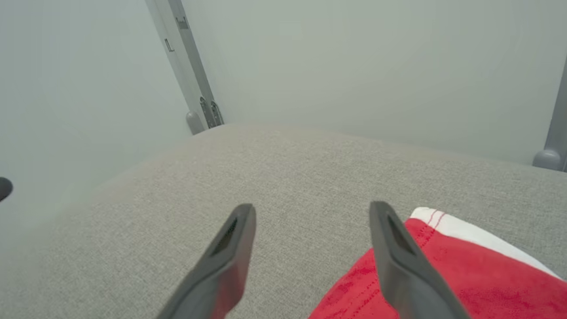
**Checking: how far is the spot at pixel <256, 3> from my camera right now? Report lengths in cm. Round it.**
82cm

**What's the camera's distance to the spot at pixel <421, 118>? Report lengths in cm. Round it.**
66cm

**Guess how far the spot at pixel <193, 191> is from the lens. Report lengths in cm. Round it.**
38cm

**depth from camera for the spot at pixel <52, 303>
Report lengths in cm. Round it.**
28cm

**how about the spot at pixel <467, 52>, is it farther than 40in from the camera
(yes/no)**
no

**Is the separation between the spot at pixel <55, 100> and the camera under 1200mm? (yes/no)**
yes

